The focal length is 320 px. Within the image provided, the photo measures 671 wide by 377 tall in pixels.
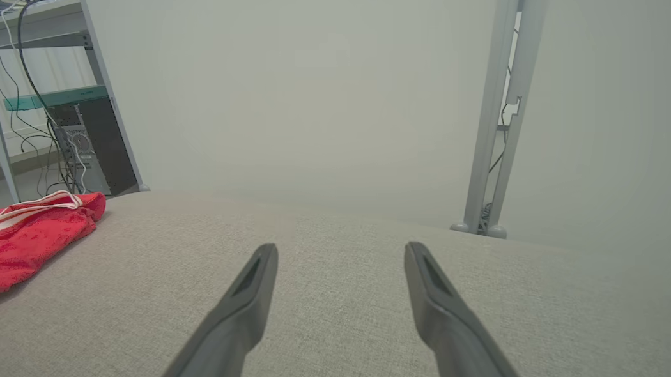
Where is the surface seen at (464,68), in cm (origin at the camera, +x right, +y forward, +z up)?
(22.7, 57.8, 20.9)

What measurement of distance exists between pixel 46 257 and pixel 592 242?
2.804 feet

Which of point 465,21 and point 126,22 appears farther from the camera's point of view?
point 126,22

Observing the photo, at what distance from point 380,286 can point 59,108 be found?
1.523m

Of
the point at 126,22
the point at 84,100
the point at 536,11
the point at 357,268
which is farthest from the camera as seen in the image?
the point at 84,100

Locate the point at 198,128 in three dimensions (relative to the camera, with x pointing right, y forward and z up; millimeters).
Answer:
(-353, 828, 153)

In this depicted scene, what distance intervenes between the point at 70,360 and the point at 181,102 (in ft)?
2.339

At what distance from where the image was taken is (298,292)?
0.275 metres

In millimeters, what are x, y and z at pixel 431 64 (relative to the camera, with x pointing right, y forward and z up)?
(171, 594, 222)

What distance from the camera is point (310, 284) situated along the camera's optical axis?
28.7 centimetres

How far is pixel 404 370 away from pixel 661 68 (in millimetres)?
608

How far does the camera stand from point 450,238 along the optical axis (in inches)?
15.06

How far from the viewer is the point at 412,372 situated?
0.196m

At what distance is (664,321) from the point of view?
9.21 inches

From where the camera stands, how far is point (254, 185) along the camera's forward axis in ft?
2.713

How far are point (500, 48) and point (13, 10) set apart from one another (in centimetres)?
129.4

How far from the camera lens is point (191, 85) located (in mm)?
792

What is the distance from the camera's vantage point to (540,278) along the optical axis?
0.965 ft

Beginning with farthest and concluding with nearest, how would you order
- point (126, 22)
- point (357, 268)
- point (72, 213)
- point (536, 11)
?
point (126, 22), point (536, 11), point (72, 213), point (357, 268)

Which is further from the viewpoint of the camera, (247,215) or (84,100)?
(84,100)

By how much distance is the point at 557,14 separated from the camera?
0.509m

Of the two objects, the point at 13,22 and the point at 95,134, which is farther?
the point at 95,134

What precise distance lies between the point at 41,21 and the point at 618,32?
1.340m
